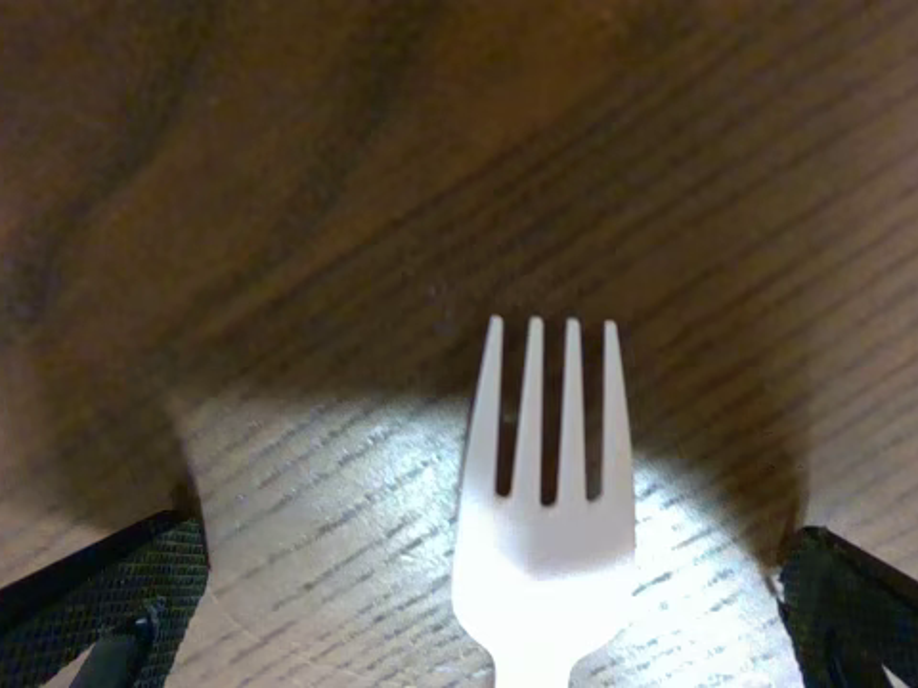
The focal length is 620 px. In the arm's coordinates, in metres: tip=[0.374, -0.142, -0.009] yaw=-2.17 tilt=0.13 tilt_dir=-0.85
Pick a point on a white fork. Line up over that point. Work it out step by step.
White fork: pixel (542, 574)
Going straight down, the gripper lands at: (486, 569)
Offset right in the picture ~ 0.007 m
Offset up in the picture ~ 0.004 m
Picture right, in the arm's axes = (cos(yaw), sin(yaw)) = (cos(-2.17), sin(-2.17)) = (-0.564, -0.826)
Picture up, in the arm's axes = (-sin(yaw), cos(yaw)) = (0.826, -0.564)
Move = offset right * picture right + offset up * picture up = 0.007 * (-0.564, -0.826) + 0.004 * (0.826, -0.564) = (-0.001, -0.008) m
New position = tip + move = (0.374, -0.142) + (-0.001, -0.008) = (0.373, -0.150) m
Distance to move = sqrt((-0.001)**2 + (-0.008)**2) = 0.008 m
Lined up already (within 0.02 m)? 0.008 < 0.02, so yes
